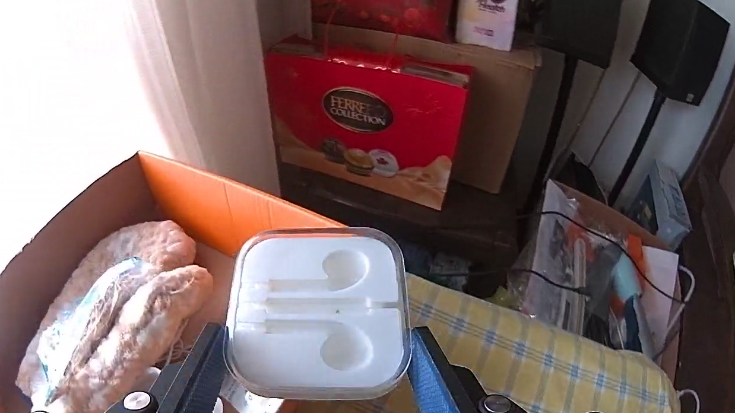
The width of the small white container near (317, 314) is 5.9 cm.
In the depth comparison of the beige fluffy oven mitt and the cardboard box near (499, 97), the closer one is the beige fluffy oven mitt.
